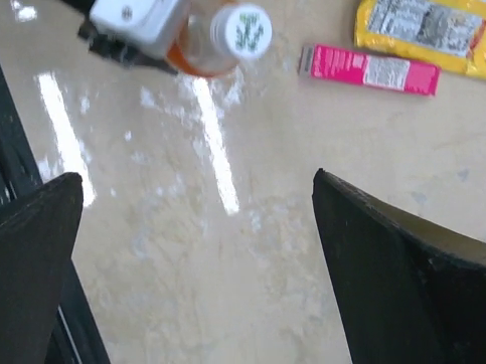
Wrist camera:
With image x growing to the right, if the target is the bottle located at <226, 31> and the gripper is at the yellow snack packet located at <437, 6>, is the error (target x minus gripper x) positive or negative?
negative
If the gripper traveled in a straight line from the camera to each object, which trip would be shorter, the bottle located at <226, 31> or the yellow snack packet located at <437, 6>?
the bottle
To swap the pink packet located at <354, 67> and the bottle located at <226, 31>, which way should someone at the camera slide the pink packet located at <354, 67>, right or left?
left
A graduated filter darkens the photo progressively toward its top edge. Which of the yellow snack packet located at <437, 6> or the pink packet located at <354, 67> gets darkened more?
the yellow snack packet
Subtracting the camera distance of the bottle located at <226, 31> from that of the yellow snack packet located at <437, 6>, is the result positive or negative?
positive
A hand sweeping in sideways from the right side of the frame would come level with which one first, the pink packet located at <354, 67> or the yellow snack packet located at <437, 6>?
the yellow snack packet
